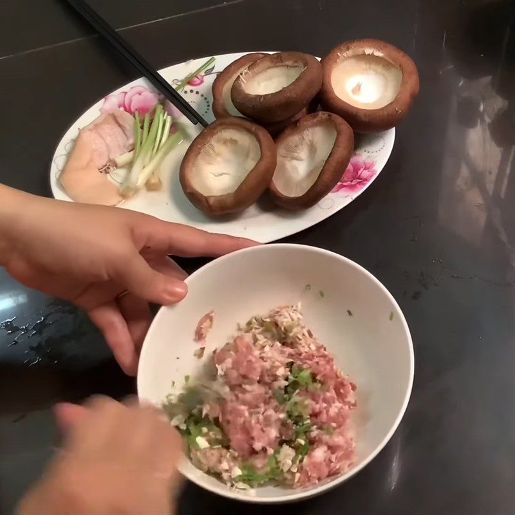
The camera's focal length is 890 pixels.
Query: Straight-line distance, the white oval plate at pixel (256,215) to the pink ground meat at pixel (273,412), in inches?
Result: Around 6.6 inches.
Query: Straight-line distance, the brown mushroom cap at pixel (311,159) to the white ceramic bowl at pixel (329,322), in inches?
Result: Around 5.1 inches.
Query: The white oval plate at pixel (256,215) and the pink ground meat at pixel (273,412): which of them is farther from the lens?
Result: The white oval plate.
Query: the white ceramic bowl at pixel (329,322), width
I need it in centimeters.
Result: Around 16.7 centimeters.
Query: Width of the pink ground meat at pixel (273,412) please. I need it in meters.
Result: Around 0.107 meters.
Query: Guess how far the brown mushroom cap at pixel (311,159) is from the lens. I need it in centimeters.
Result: Around 65.4 centimeters.
